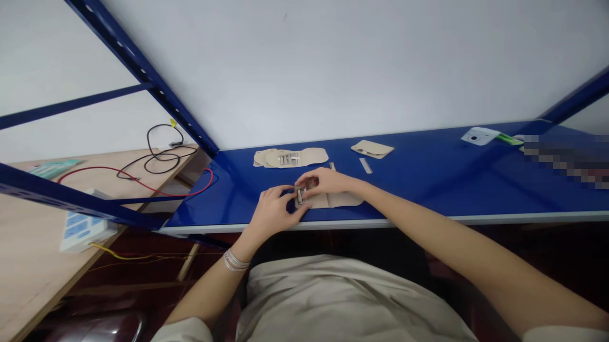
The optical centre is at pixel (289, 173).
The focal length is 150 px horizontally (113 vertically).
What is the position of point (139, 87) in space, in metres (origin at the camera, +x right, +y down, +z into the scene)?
(-0.373, -0.282, 0.373)

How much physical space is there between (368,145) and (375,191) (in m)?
0.259

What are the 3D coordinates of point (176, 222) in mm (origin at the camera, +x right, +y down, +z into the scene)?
(-322, 189, 427)

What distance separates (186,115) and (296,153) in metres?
0.384

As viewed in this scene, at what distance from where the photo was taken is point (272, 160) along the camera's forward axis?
46.9cm

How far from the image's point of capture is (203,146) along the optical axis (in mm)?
562

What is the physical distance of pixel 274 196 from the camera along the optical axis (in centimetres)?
30.6

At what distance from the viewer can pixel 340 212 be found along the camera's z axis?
0.319 m

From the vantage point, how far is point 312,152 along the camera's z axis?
1.601 ft

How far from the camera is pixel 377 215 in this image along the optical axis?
30.8 centimetres

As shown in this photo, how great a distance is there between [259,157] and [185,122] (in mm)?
281

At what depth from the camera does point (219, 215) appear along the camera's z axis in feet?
1.822

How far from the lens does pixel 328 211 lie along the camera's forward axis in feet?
1.058

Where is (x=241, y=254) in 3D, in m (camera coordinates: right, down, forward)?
(-0.084, 0.193, 0.266)

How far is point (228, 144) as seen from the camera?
604 millimetres
